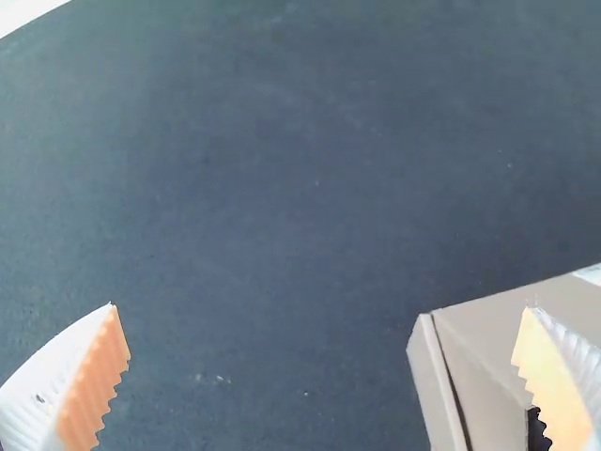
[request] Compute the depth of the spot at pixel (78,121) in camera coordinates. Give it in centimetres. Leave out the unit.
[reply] 49.5
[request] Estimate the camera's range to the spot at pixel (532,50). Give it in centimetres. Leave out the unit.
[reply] 50.5
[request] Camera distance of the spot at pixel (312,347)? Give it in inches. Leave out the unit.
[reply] 14.4
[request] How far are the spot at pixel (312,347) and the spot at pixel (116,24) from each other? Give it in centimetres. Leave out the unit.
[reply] 49.2
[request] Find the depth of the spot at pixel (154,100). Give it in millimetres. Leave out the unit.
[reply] 498
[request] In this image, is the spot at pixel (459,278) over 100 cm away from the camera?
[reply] No.
